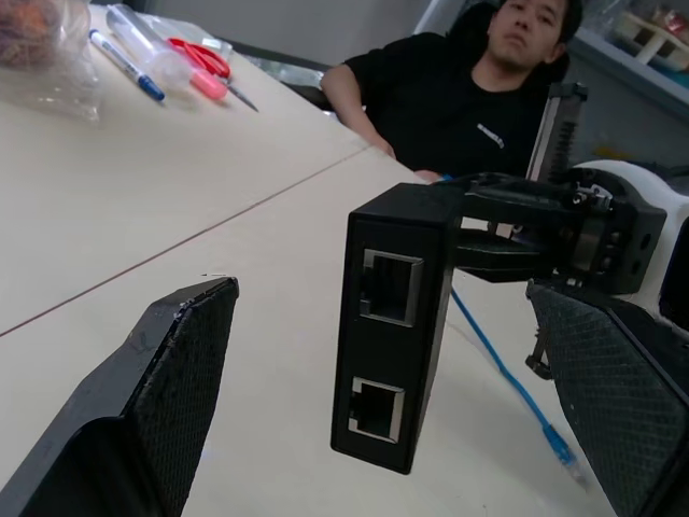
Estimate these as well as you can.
Camera-to-surface at (661, 248) range? -> 144 millimetres
Camera-to-surface at (446, 500) range? -> 235 millimetres
Camera-to-surface at (74, 443) range? -> 54 millimetres
Camera-to-surface at (481, 209) range? -> 130 millimetres
Camera-to-surface at (376, 317) range? -> 89 millimetres
Camera-to-surface at (70, 55) range? -> 358 millimetres
Estimate the distance from the camera to the surface at (158, 475). -> 64 millimetres
how far away is the surface at (74, 443) from the surface at (661, 248) -> 171 millimetres
